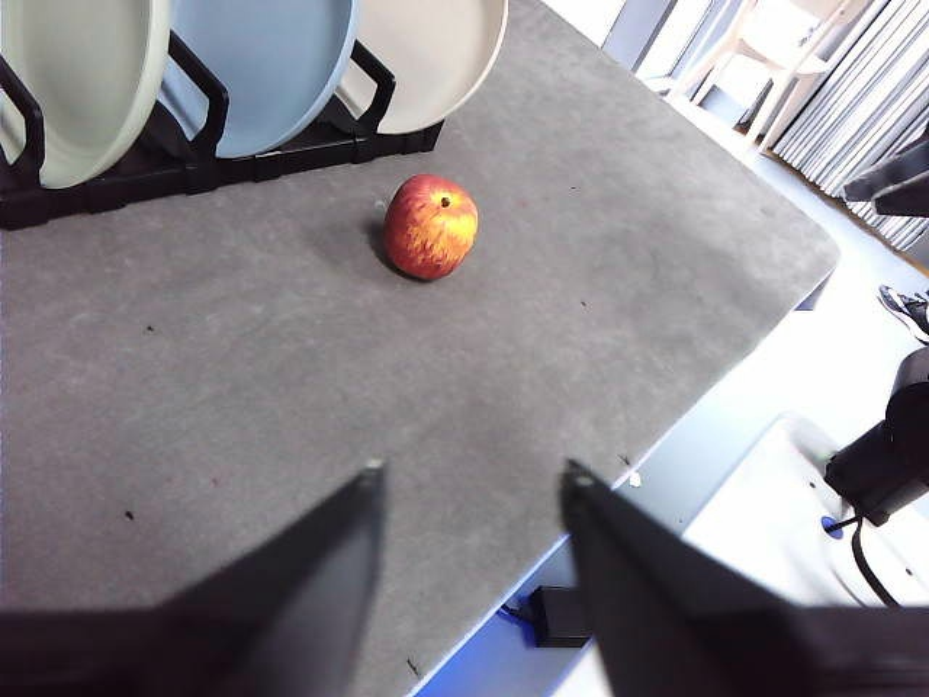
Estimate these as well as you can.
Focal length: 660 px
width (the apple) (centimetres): 6.9
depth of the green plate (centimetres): 41.7
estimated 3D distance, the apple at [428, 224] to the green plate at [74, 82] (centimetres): 24.0
